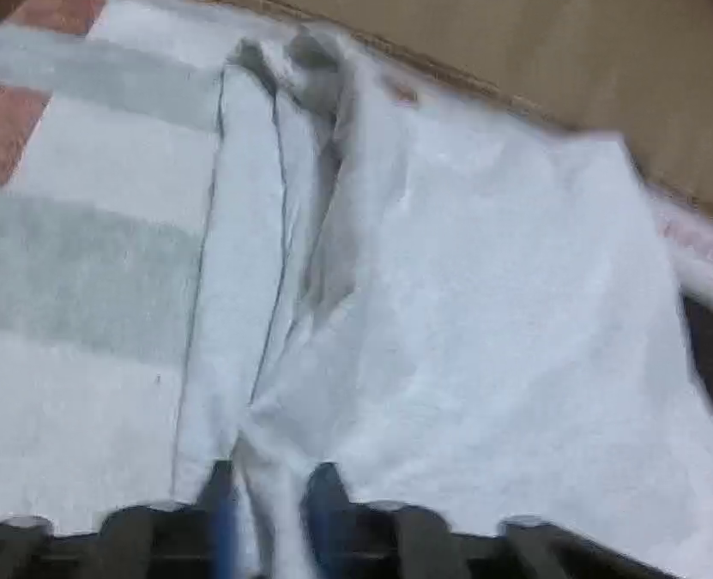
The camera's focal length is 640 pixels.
1. what depth is the point at (56, 156) at
233mm
2. Is the point at (129, 213) more in the foreground than the point at (259, 103)?
yes
3. How far is the point at (590, 172) from me, looking through this camera?
336mm
4. how about the point at (456, 60), is it farther than 1000mm from the camera
no
5. Which is nearer to us in this shot, the point at (389, 64) or the point at (537, 572)?
the point at (537, 572)
